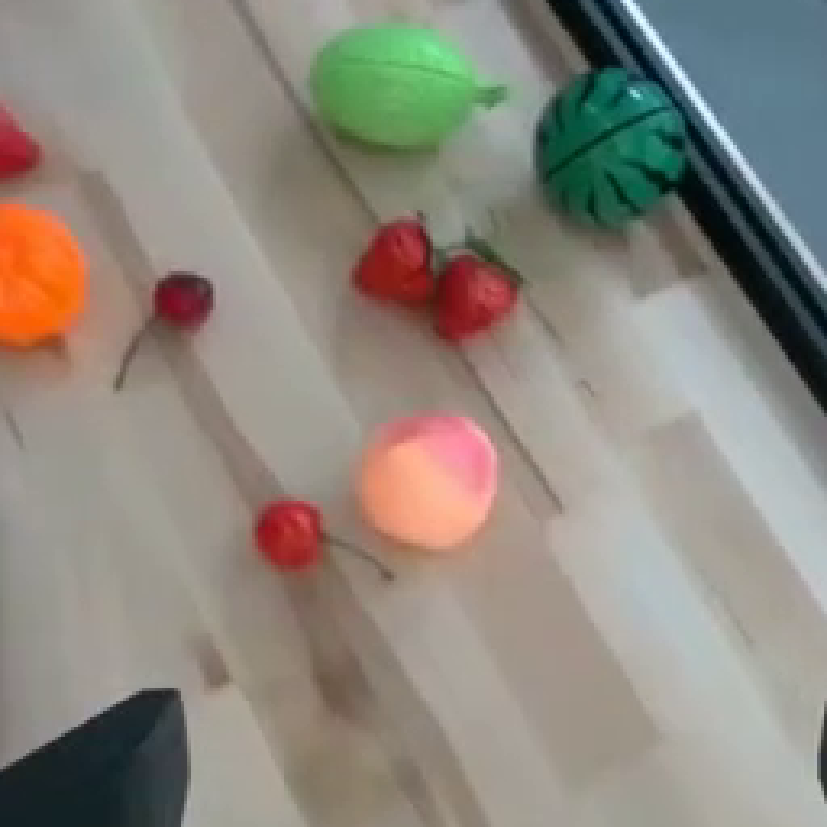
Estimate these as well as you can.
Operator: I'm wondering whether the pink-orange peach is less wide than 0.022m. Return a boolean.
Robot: false
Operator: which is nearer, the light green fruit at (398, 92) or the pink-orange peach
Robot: the pink-orange peach
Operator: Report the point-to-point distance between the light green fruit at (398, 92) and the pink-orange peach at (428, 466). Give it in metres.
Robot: about 0.167m
